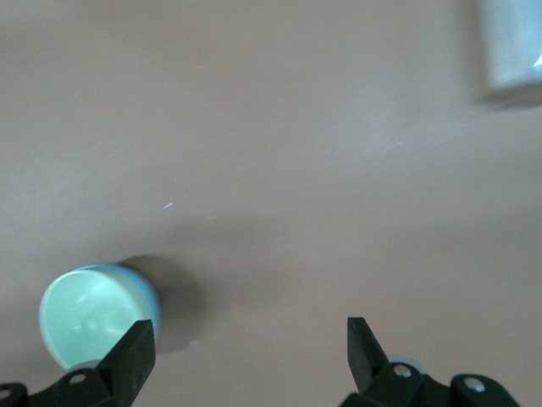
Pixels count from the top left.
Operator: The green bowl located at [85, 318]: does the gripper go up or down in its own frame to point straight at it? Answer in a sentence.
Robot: It's down in the gripper's frame.
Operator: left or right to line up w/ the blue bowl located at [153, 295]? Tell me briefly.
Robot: The blue bowl located at [153, 295]? left.
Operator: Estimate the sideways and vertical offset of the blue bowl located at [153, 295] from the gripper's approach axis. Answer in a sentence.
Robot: The gripper should go 5.4 inches left and 3.2 inches down.
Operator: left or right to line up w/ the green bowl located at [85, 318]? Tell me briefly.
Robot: The green bowl located at [85, 318]? left.
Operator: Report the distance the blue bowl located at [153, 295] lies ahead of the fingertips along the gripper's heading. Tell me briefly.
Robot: The blue bowl located at [153, 295]: 9.4 inches.
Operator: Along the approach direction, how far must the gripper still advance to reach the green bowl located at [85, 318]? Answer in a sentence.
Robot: I'd say 9.0 inches.
